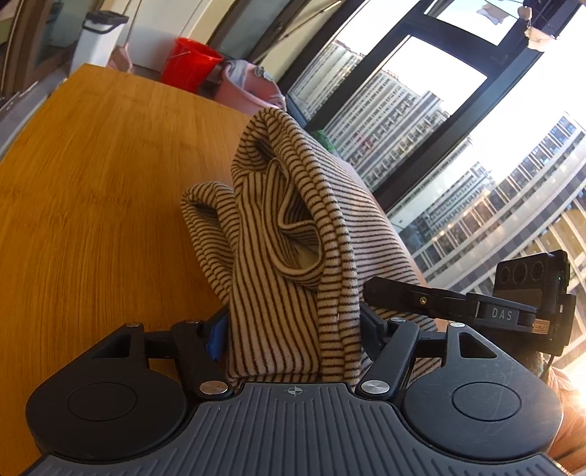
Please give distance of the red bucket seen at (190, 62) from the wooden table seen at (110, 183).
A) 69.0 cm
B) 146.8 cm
B)
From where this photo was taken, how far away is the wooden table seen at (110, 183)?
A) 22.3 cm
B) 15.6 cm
B)
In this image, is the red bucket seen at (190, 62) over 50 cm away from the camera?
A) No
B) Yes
B)
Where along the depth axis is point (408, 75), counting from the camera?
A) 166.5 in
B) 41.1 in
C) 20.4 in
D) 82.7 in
B)
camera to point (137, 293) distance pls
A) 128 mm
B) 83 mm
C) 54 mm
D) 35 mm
A)
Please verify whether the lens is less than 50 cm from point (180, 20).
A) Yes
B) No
B)
